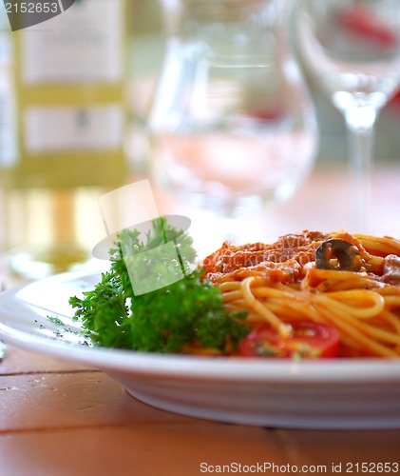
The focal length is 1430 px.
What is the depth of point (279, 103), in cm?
92.8
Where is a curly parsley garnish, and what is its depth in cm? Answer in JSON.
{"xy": [157, 306], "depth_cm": 49.3}
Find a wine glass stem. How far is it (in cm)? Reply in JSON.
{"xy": [361, 163], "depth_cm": 95.8}
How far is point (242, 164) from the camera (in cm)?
92.9
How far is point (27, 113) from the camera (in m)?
0.902
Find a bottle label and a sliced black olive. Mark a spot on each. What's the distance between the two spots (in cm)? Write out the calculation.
Bottle label: pixel (73, 128), depth: about 91.8 cm
Sliced black olive: pixel (338, 256), depth: about 54.5 cm
Difference in the image plane: about 15.5 cm
Depth difference = 91.8 - 54.5 = 37.3 cm
Straight-line distance = sqrt(difference in the image plane^2 + depth difference^2) = sqrt(15.5^2 + 37.3^2) = 40.4 cm
